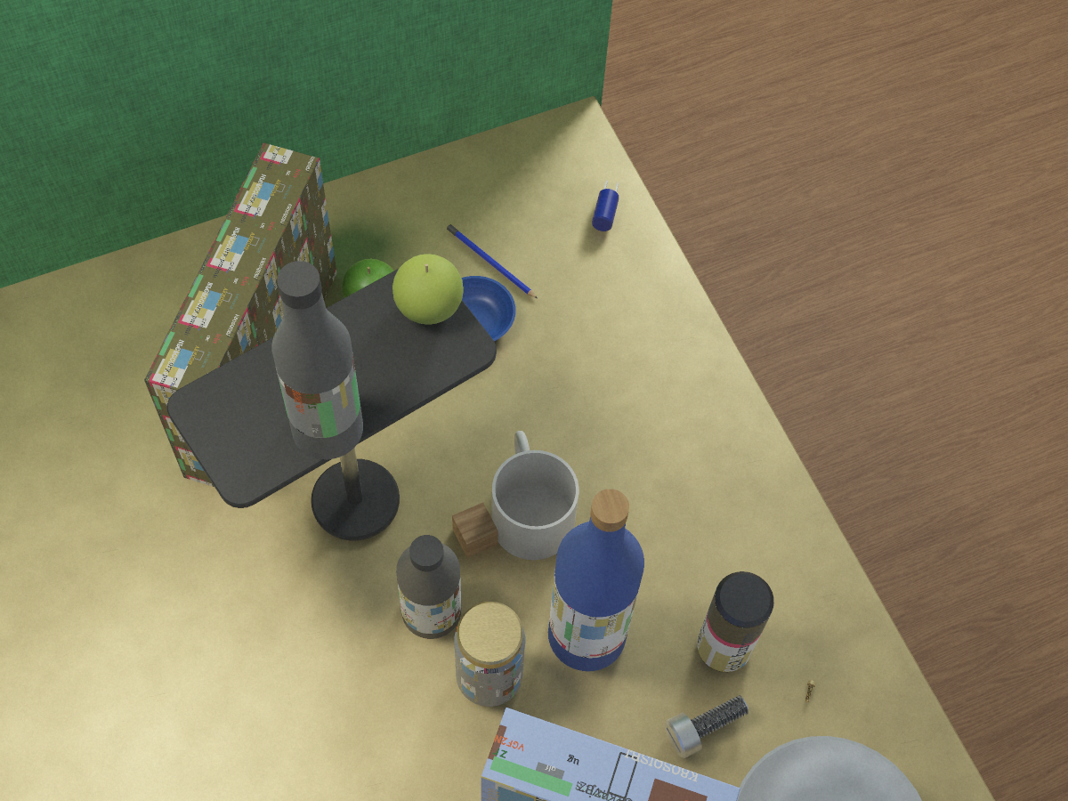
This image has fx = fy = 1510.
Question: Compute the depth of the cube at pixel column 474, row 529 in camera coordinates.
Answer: The depth is 1.48 m.

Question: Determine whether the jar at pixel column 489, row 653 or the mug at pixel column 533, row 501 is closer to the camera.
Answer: The jar is closest.

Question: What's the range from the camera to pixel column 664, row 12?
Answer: 3.08 m.

